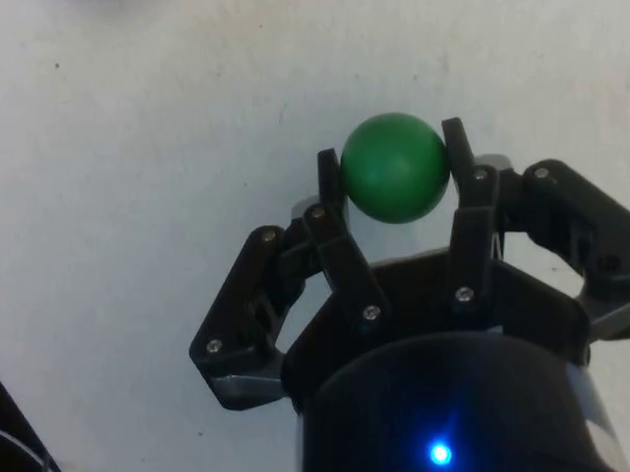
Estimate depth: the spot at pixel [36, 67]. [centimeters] 39.2 cm
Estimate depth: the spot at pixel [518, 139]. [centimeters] 37.7 cm
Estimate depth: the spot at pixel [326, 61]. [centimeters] 36.7 cm
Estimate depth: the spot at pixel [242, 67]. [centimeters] 37.5 cm
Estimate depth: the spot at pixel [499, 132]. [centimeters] 37.6 cm
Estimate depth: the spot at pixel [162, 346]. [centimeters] 50.2 cm
